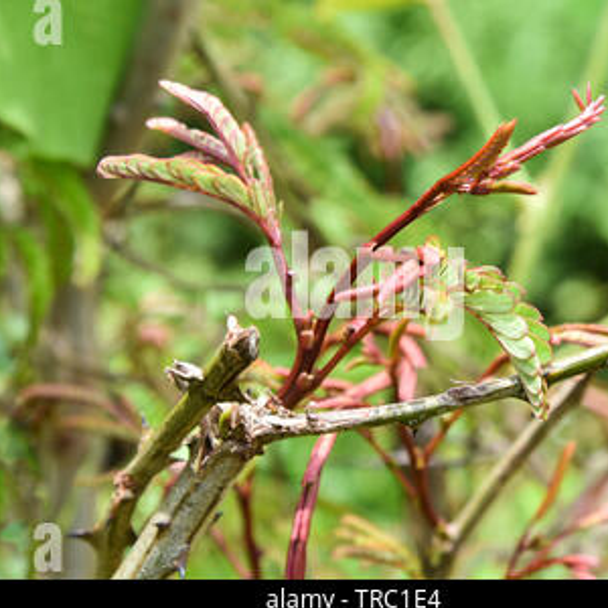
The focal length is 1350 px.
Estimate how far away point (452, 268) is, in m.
0.247
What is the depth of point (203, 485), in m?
0.250
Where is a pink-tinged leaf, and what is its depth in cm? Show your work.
Pixel: (179, 175)
Edge pixels: (102, 161), (246, 191)
Span in the image = √((246 − 102)² + (191 − 161)²) = 147 px
Physical span ≈ 2.7 cm
Distance = focal length × physical span ÷ span in the image = 1350 × 2.7 ÷ 147 = 24.8 cm
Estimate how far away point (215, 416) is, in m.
0.247
